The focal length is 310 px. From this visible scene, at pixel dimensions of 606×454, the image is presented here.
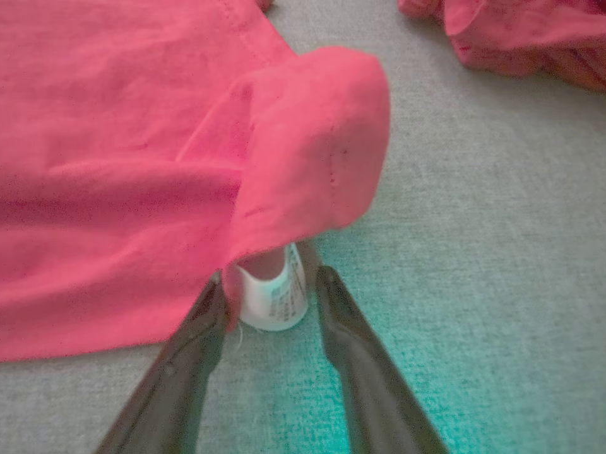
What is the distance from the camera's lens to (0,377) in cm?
8.2

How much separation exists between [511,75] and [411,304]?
135 millimetres

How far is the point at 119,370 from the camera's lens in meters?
0.09

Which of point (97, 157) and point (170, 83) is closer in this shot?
point (97, 157)

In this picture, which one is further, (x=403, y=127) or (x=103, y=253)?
(x=403, y=127)

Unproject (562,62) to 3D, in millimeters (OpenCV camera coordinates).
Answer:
(122, -77, 158)

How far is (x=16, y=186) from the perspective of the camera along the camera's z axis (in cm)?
9.8

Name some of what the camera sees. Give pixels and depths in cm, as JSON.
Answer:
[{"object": "white label", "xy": [273, 299], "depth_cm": 9.2}, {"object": "garment", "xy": [55, 158], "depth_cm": 10.7}]

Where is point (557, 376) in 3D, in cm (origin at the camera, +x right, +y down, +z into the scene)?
(8.0, 4.7, 10.0)

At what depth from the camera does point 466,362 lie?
0.325ft

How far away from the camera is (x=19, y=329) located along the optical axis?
0.291 ft

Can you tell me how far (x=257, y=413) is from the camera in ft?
0.28

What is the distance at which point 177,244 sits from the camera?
104 mm

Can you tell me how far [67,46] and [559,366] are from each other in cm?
23.4

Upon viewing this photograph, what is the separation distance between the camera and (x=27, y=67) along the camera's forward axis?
12.8 cm

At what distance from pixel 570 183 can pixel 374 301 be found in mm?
101

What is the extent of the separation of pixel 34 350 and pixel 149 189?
0.212ft
